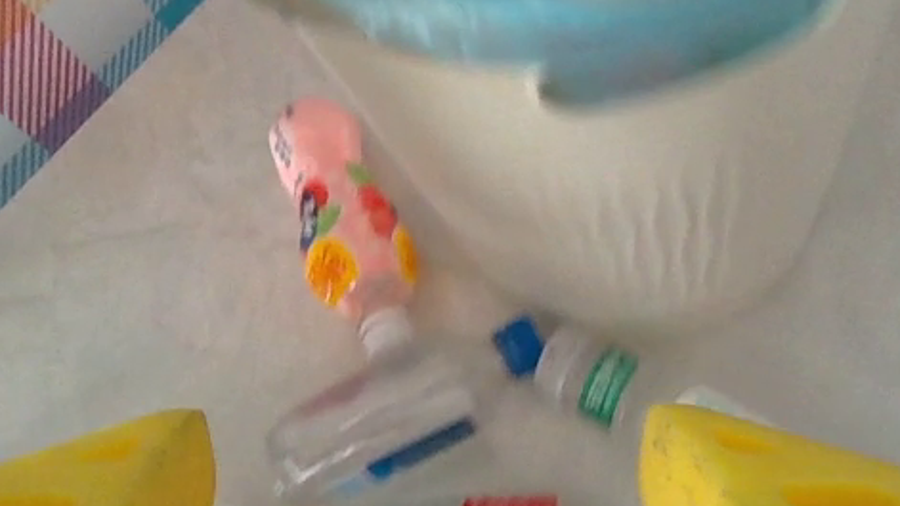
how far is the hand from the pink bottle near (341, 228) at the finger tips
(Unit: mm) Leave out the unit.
367

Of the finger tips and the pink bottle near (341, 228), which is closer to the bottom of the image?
the finger tips

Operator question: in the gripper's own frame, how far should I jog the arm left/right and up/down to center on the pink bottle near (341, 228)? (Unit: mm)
left 46 and down 165

